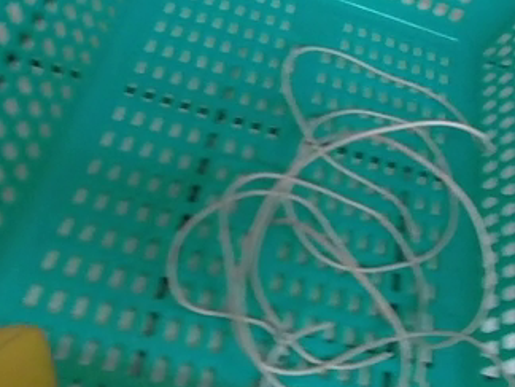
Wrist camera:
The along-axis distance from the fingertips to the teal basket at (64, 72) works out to 18.1 cm.
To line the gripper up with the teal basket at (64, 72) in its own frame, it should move 12.6 cm left and 2.5 cm down.
